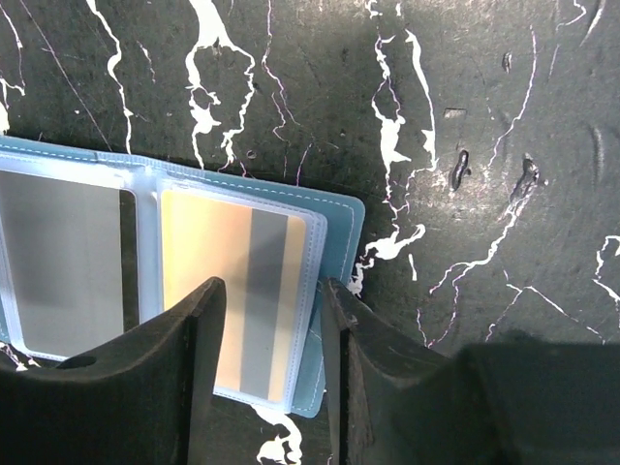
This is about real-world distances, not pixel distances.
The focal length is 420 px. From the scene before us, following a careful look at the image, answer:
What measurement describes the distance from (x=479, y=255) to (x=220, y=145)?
10.1cm

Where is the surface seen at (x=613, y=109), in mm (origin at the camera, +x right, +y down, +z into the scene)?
(91, -37, 129)

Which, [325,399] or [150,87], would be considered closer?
[150,87]

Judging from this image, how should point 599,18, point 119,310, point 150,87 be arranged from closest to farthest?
point 599,18
point 150,87
point 119,310

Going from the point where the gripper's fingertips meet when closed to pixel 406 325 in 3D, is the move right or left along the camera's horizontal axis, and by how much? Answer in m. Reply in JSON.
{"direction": "right", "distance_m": 0.053}

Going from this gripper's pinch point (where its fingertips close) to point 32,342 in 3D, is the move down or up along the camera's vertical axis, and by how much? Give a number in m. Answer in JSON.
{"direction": "down", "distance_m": 0.034}

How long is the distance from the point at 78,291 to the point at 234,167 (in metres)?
0.092

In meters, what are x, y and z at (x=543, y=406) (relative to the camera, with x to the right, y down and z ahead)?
(0.018, 0.013, 0.032)

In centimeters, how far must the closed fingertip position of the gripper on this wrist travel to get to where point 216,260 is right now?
2.8

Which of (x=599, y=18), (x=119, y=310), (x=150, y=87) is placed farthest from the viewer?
(x=119, y=310)

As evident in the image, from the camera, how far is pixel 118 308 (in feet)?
0.584

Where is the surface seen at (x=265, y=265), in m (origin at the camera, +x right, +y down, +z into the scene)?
(-0.017, 0.013, 0.161)

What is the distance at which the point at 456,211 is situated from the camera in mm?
148

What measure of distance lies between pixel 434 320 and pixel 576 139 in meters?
0.080

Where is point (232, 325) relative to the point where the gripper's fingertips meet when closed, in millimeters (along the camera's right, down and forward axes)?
(-18, 19, 23)

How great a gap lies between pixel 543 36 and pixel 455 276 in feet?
0.268

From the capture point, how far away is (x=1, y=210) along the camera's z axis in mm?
169

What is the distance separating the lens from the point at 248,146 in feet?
0.489

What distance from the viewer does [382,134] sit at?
0.462 ft

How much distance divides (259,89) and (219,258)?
0.064 m

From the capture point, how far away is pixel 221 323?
14.0 cm

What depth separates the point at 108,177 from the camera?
157 mm

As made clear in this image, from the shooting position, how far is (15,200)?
165 mm

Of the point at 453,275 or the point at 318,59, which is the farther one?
the point at 453,275

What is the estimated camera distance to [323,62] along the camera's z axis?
0.134m

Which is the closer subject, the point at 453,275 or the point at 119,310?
the point at 453,275

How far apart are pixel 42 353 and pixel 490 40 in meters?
0.227
